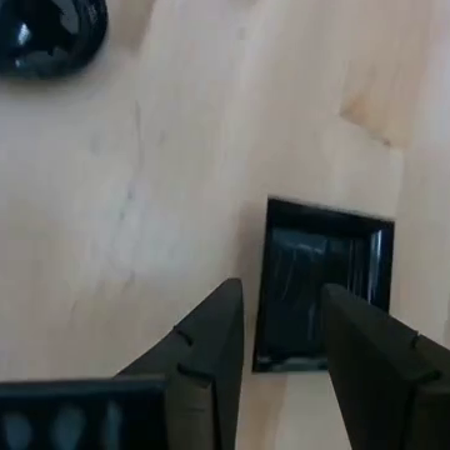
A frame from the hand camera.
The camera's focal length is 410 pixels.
Q: How far does the small square black plate seen at [326, 245] sit to either side of the jaws (meters)?
A: 0.021 metres to the right
Q: Robot, how far forward along the approach axis is the small square black plate seen at [326, 245] from your fingertips (meters)?
A: 0.060 metres
